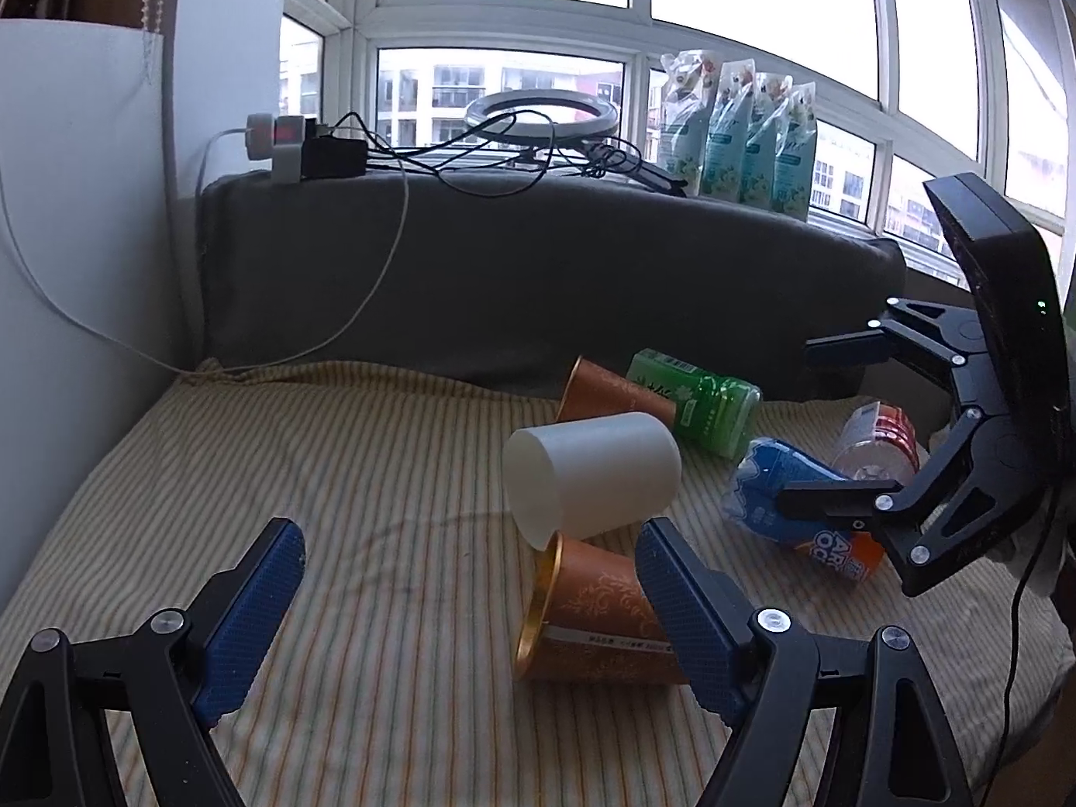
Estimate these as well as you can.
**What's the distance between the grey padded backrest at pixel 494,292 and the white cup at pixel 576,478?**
Approximately 248mm.

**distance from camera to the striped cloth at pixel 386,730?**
Its depth is about 175mm.

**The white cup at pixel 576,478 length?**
Approximately 114mm.

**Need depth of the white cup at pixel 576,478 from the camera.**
Roughly 247mm.

